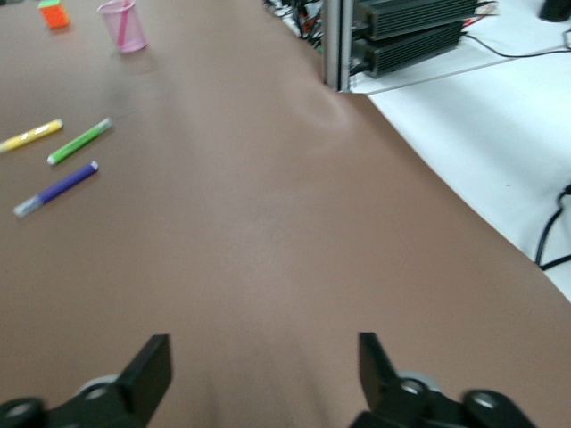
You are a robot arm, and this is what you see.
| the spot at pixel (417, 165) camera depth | 0.506 m |
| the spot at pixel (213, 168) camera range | 0.539 m |
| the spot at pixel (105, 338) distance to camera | 0.362 m |
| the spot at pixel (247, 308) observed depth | 0.372 m |
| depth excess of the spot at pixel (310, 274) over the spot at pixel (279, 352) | 0.058 m |
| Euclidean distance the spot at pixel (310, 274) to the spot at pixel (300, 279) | 0.014 m |
